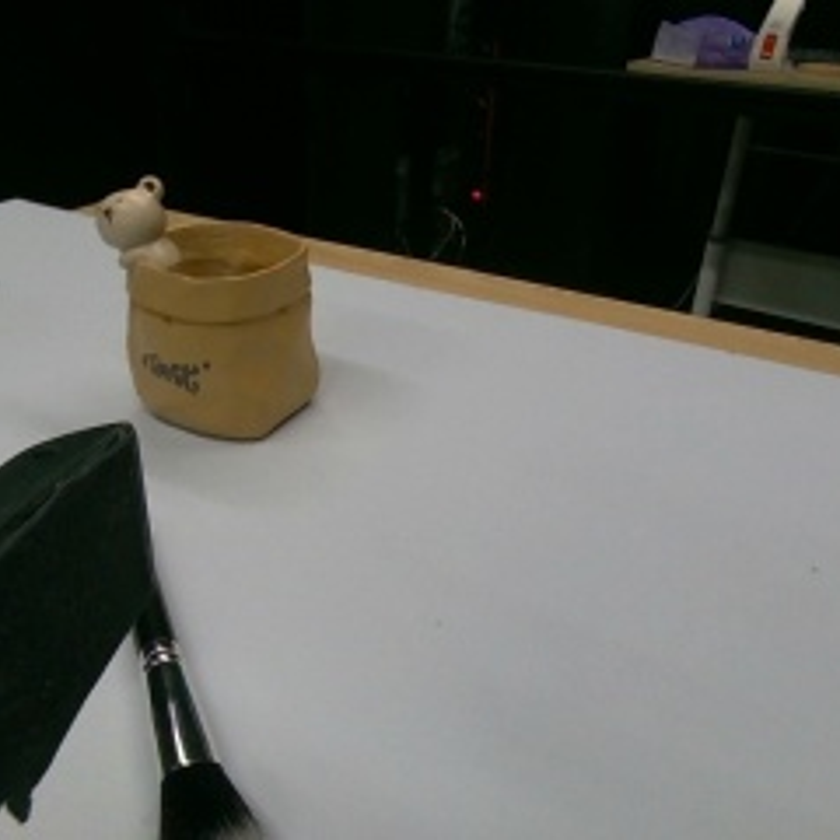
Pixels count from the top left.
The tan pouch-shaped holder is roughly 78mm across.
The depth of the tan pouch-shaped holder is 312mm.
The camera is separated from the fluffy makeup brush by 178mm.
